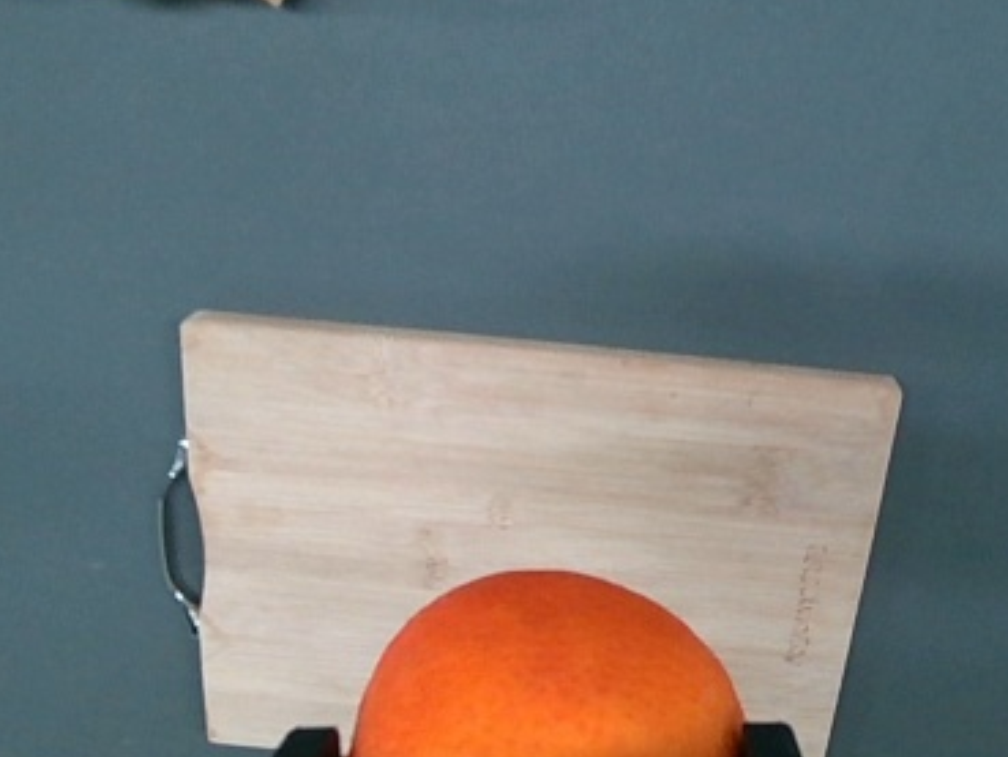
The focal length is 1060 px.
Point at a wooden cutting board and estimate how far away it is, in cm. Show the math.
Position in the image: (372, 468)
Opposite edges: (202, 526), (860, 584)
Apparent size = sqrt((860 - 202)^2 + (584 - 526)^2) = 661 px
Physical size ≈ 32.4 cm
Distance from the camera = focal length * physical size / apparent size = 1060 * 32.4 / 661 = 52.0 cm
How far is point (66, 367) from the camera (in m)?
0.500
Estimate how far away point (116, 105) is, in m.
0.455
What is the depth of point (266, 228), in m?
0.474
